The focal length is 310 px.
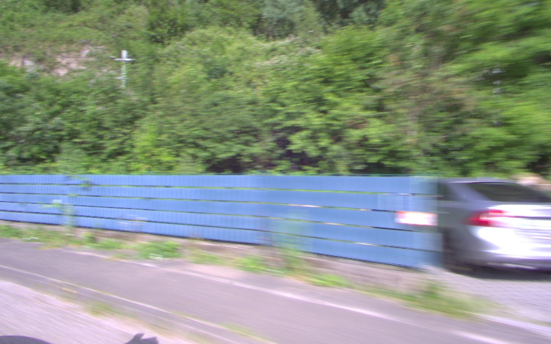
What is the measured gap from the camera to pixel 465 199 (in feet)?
15.6

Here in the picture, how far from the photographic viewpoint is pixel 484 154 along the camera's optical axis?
989 centimetres

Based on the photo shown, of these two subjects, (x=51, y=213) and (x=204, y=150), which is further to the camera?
(x=204, y=150)

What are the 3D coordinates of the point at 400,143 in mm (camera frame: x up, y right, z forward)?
(922, 4199, 10550)

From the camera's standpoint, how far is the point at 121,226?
574cm

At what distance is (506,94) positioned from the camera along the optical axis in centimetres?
959

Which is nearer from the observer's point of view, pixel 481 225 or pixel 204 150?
pixel 481 225

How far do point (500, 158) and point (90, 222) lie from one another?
36.3ft

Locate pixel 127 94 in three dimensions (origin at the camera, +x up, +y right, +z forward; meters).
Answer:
(2.86, -5.65, 12.01)

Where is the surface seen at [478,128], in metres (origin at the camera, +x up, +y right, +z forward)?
(1.40, 6.76, 10.43)

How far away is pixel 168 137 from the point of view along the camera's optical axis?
492 inches

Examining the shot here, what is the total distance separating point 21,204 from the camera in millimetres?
7062

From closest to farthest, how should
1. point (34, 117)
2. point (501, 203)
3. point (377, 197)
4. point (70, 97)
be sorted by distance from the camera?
point (377, 197) → point (501, 203) → point (34, 117) → point (70, 97)

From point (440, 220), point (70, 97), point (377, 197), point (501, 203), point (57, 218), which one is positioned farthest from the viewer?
point (70, 97)

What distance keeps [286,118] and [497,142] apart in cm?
653

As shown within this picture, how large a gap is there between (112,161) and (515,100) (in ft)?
46.8

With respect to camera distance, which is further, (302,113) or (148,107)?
(148,107)

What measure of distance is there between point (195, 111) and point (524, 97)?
11.2 metres

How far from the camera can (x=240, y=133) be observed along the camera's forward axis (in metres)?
14.6

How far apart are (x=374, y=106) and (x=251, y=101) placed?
4.63m

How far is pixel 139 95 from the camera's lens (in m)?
13.1

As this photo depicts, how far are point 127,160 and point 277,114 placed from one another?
6113 millimetres

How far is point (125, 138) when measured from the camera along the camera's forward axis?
13.0 m
